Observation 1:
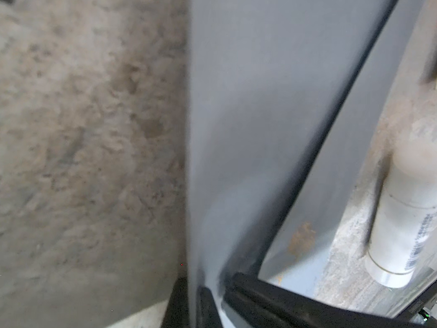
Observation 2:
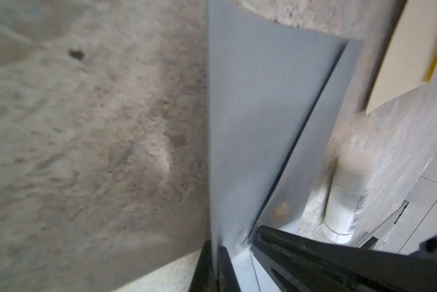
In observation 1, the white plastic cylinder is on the right.
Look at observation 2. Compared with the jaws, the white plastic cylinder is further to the right in the image.
